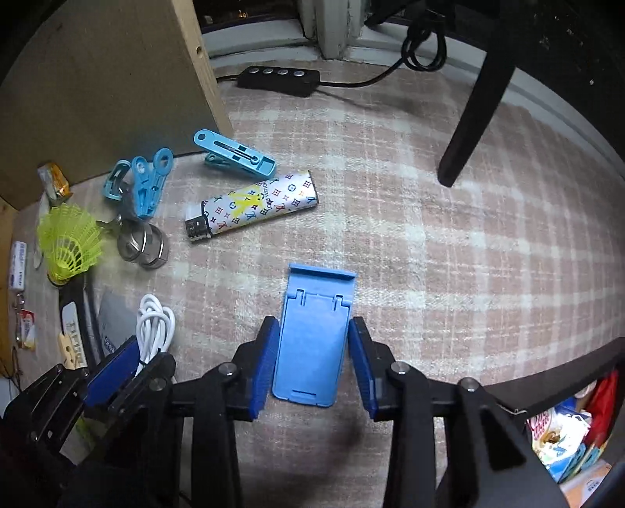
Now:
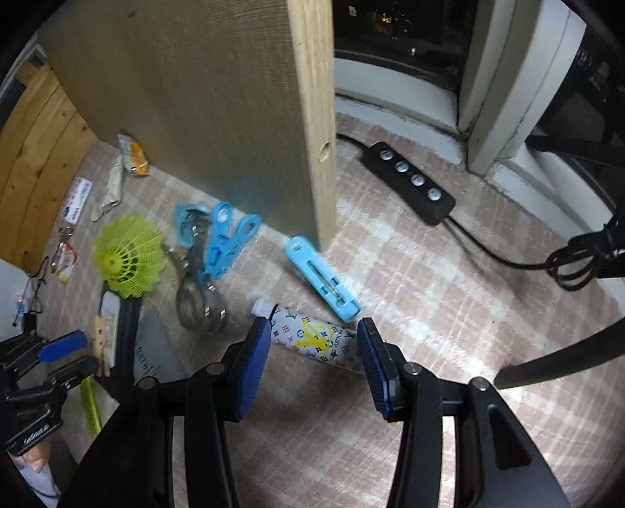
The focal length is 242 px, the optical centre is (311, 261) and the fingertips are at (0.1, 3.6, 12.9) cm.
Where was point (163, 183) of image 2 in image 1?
[86, 188]
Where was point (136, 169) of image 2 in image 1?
[60, 192]
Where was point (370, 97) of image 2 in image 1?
[232, 47]
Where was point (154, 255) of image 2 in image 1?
[92, 238]
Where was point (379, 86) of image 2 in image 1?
[238, 41]
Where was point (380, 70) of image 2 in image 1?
[236, 31]
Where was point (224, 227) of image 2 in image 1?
[145, 176]
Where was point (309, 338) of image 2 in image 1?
[242, 203]
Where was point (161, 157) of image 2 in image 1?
[79, 165]
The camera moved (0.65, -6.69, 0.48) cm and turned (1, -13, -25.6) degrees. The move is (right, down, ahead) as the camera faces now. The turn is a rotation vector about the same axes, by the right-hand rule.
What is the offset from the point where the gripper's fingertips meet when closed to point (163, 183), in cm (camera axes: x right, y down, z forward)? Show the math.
Same point in image 1: (86, 188)
Lens distortion: too large to triangulate
Estimated depth ~ 16.6 cm
Right of the camera ~ -12.3 cm
Down from the camera ~ -6.5 cm
From the fingertips = (right, down, depth) - fingertips = (-12.3, -6.5, 16.6) - (0.1, 3.6, 12.9) = (-12.4, -10.1, 3.7) cm
If I closed now, would that point be between the fingertips? no
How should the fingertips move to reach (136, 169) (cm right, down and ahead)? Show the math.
Same point in image 1: (60, 192)
Lens distortion: too large to triangulate
Estimated depth ~ 17.7 cm
Right of the camera ~ -17.1 cm
Down from the camera ~ -9.0 cm
From the fingertips = (right, down, depth) - fingertips = (-17.1, -9.0, 17.7) - (0.1, 3.6, 12.9) = (-17.2, -12.6, 4.8) cm
If I closed now, would that point be between the fingertips? no
